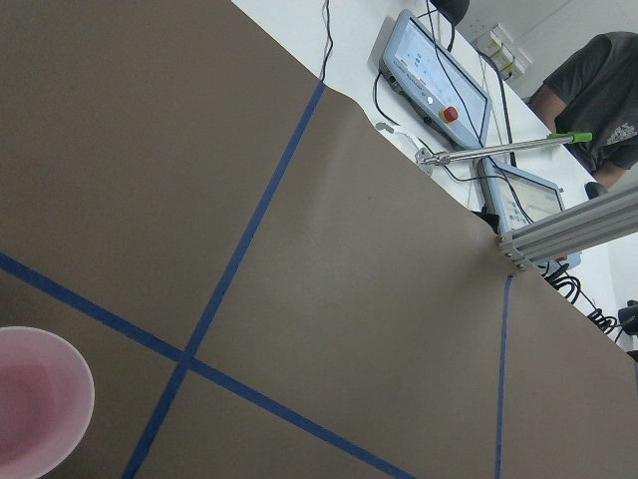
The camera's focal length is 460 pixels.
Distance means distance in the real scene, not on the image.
point 171,133 → point 248,233 length - 11.9 centimetres
lens-to-point 29,344 distance - 25.1 centimetres
point 248,233 range from camera - 45.3 centimetres
point 171,133 z distance from camera - 44.0 centimetres
point 56,328 range from camera - 32.6 centimetres
